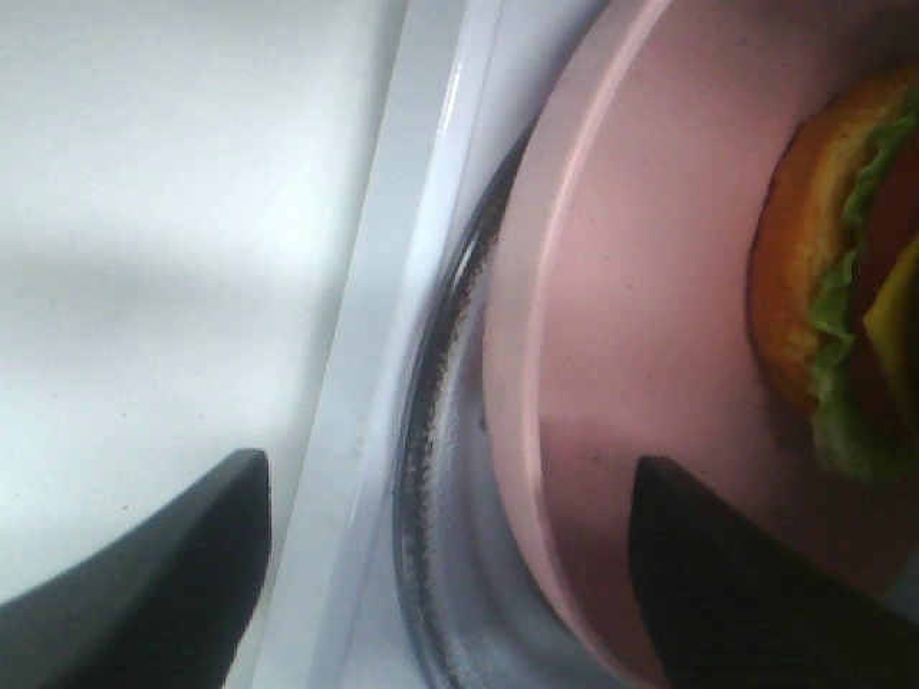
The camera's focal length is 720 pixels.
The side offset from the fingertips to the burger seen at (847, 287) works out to 9.0 cm right.
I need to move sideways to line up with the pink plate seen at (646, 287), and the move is 4.7 cm right.
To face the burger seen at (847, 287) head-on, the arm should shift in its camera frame up.
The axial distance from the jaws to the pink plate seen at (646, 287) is 6.5 cm.
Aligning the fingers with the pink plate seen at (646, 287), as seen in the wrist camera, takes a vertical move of 1.7 cm up.
